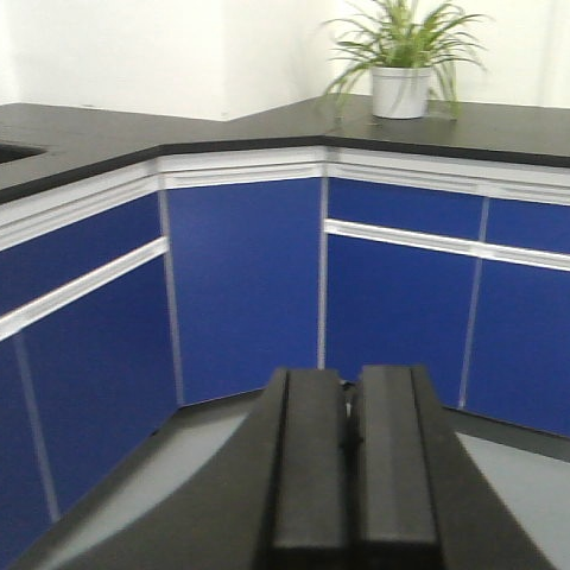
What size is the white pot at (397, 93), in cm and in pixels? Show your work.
Actual size ≈ 14.1 cm
Edges: (373, 93), (428, 93)
Apparent size = 428 − 373 = 55 px
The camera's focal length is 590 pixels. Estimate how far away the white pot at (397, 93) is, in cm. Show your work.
Depth = focal length × actual size ÷ apparent size = 590 × 14.1 ÷ 55 = 151.3 cm
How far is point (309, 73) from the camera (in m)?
1.794
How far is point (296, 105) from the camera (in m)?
1.697
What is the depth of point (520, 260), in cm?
129.7
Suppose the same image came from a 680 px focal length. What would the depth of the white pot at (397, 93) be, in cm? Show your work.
Depth = focal length × actual size ÷ apparent size = 680 × 14.1 ÷ 55 = 174.3 cm
